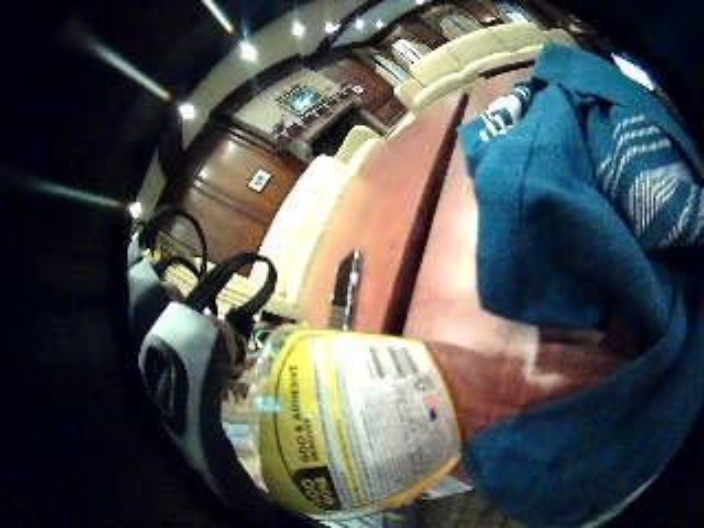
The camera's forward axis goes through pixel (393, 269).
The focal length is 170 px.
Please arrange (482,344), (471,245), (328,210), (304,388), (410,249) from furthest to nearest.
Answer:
(328,210) > (410,249) > (471,245) > (482,344) > (304,388)

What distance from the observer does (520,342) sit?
0.08 m

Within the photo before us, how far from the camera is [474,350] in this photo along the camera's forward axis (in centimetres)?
9.9

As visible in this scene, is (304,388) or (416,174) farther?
(416,174)

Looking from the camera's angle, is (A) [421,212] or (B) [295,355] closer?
(B) [295,355]

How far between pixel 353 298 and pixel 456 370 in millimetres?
169

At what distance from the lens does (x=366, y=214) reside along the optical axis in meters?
0.38

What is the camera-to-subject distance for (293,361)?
78 mm

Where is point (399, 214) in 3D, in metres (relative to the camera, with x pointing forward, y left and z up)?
(0.247, -0.008, 0.084)

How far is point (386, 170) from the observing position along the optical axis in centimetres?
39.6

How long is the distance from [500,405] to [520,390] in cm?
1.6

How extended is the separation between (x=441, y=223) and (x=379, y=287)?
0.11 meters

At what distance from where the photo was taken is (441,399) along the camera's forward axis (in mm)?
83

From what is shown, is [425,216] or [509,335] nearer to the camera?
[509,335]

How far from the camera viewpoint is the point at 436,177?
0.23 meters

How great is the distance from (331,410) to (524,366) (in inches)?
4.14

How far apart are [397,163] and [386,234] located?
0.728ft

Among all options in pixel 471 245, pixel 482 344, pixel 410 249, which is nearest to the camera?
pixel 482 344

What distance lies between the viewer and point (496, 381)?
7.8 centimetres

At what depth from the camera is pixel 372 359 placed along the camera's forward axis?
0.305ft

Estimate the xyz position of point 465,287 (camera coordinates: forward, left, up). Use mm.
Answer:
(124, -56, -13)

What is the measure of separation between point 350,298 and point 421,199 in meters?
0.17

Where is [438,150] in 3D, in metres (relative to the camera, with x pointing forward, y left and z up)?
(0.234, -0.075, 0.199)
